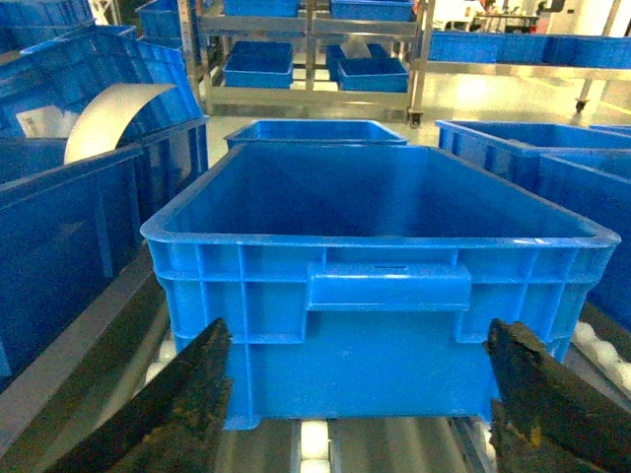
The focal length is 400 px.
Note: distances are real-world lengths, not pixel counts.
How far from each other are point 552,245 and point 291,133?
885mm

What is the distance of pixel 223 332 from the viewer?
99 mm

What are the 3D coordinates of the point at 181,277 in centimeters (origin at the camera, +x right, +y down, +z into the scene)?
(-9.0, 2.0, 25.1)

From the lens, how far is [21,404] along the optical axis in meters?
0.30

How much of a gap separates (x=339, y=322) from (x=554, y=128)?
106.4cm

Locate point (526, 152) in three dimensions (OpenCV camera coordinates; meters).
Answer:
(0.323, -0.151, 0.634)

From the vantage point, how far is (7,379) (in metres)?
0.34

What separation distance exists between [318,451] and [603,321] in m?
0.39

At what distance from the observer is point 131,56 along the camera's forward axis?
677 mm

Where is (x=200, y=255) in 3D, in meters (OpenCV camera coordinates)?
(-0.076, 0.006, 0.245)

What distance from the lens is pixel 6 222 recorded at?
334 mm

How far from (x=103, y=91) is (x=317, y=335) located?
544 mm

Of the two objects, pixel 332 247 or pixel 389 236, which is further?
pixel 389 236

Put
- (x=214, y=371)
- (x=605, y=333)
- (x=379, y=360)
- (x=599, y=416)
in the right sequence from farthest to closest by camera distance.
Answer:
(x=605, y=333) → (x=379, y=360) → (x=214, y=371) → (x=599, y=416)

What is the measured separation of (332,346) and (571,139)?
1.02 m

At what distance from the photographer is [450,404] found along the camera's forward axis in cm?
31.2

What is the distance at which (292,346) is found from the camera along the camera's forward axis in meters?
0.28

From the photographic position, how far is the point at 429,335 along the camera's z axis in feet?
0.92

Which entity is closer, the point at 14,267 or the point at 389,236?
the point at 14,267

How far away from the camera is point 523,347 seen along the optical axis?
0.278 ft

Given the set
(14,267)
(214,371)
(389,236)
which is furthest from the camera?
(389,236)

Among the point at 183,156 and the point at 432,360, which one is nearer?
the point at 432,360

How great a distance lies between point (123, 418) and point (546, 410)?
3.01 inches
